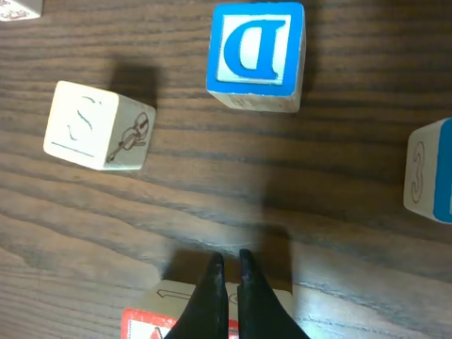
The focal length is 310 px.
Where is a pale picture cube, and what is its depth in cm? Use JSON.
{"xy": [99, 130], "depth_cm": 11.6}
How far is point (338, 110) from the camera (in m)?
0.120
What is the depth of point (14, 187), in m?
0.166
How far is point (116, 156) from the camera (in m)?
0.121
